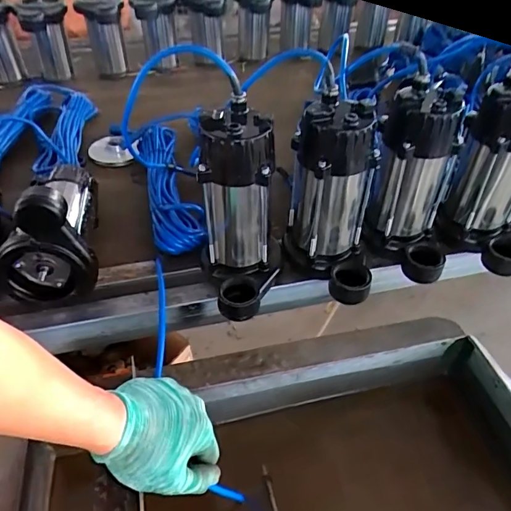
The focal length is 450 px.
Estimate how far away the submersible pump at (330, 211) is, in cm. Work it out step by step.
Edge pixels: (345, 100), (333, 298)
Physical size ≈ 26.2 cm
Size in the image = √((345 - 333)² + (298 - 100)²) = 198 px
Distance from the camera = focal length · physical size / size in the image = 450 · 26.2 / 198 = 59.5 cm
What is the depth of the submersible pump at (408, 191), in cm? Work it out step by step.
Edge pixels: (433, 83), (406, 277)
Physical size ≈ 26.9 cm
Size in the image = √((433 - 406)² + (277 - 83)²) = 196 px
Distance from the camera = focal length · physical size / size in the image = 450 · 26.9 / 196 = 61.8 cm
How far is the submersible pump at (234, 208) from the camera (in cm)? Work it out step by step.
Edge pixels: (232, 96), (245, 319)
Physical size ≈ 28.3 cm
Size in the image = √((245 - 232)² + (319 - 96)²) = 223 px
Distance from the camera = focal length · physical size / size in the image = 450 · 28.3 / 223 = 57.1 cm
